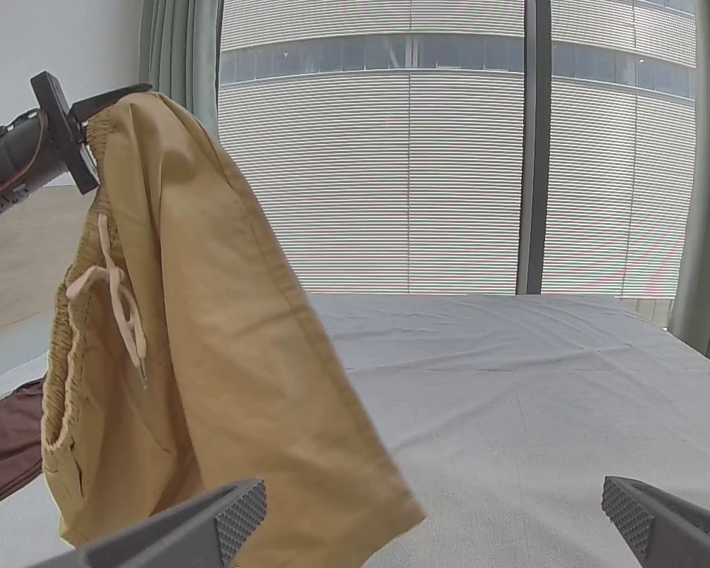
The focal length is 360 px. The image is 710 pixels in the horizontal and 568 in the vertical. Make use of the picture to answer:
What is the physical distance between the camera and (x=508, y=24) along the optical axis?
4.172 ft

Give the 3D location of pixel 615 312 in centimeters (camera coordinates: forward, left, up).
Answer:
(108.0, -91.5, -9.8)

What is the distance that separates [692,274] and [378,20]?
67.71 inches

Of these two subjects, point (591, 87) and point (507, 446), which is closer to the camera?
point (507, 446)

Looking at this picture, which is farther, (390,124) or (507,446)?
(390,124)

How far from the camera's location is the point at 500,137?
1385 millimetres

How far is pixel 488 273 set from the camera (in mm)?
1516

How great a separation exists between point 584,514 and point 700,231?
56.63 inches

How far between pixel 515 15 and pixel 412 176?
856 mm

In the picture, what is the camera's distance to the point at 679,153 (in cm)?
112.4

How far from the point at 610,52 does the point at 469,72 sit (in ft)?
2.02

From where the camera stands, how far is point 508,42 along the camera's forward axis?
128.9 cm

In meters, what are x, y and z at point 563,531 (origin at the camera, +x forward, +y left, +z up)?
(0.325, -0.231, -0.293)

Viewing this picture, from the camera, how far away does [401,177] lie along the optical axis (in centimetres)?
149.1

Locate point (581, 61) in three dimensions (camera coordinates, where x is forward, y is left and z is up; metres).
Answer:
(1.167, -0.877, 0.936)

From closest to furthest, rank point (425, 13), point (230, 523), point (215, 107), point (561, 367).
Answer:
point (230, 523) < point (561, 367) < point (425, 13) < point (215, 107)

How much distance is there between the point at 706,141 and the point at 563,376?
1281 mm

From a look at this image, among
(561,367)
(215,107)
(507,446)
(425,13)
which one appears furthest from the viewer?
(215,107)

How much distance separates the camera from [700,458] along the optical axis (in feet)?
1.20

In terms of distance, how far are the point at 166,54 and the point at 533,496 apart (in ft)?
6.24

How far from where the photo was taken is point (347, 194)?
60.75 inches

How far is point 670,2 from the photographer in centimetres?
99.2
